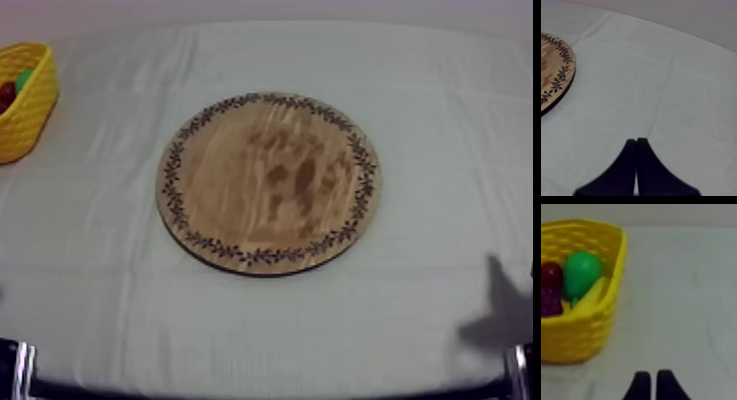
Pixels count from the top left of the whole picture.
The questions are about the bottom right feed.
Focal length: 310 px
Query: depth check: the yellow basket @ [558, 338] vs the small red fruit @ [549, 274], which is farther
Result: The small red fruit.
Query: What's the as-the-crow-flies distance from the yellow basket @ [558, 338] to the green pear @ [582, 272]?
Result: 0.141 m.
Query: Depth of the green pear @ [582, 272] from the viewer?
Result: 0.488 m.
Query: Judging from the image, how far is the yellow toy banana @ [592, 295] from the small red fruit @ [549, 274]?
Result: 0.098 m.
Query: Point [661, 284] and point [686, 215]: distance?
Result: 0.210 m.
Query: Camera-to-yellow toy banana @ [592, 295] range?
Result: 0.465 m.
Query: What's the depth to point [661, 284]?
Result: 0.552 m.
Query: Pick the nearer of point [705, 229] and point [587, 349].
Result: Point [587, 349].
